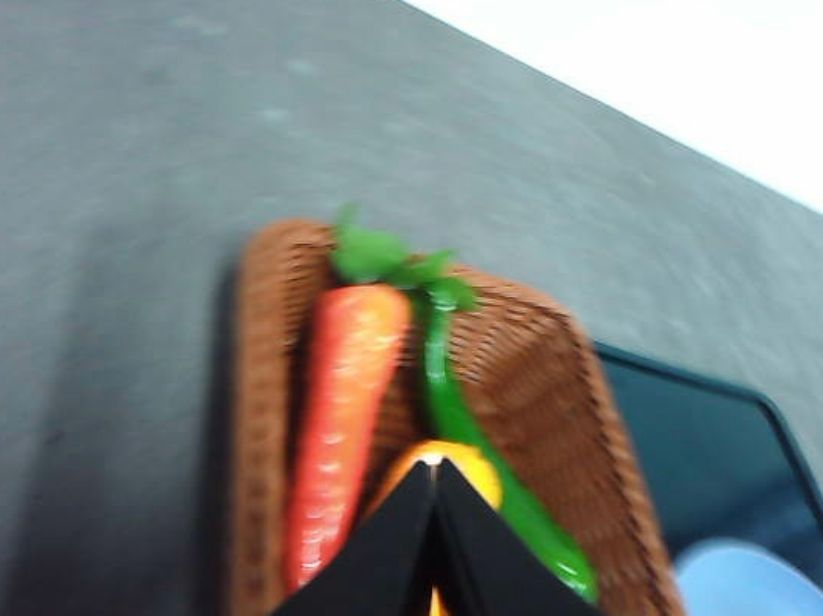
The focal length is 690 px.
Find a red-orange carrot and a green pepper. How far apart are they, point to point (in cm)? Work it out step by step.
Red-orange carrot: pixel (359, 321), depth ~ 29.5 cm
Green pepper: pixel (455, 423), depth ~ 33.6 cm
Offset in the image plane ~ 6.5 cm
Depth offset = 33.6 - 29.5 = 4.1 cm
Straight-line distance = sqrt(offset in the image plane**2 + depth offset**2) = sqrt(6.5**2 + 4.1**2) = 7.7 cm
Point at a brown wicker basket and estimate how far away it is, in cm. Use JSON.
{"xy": [526, 363], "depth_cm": 39.8}
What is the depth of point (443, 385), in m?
0.340
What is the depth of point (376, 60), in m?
0.609
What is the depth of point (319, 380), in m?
0.289
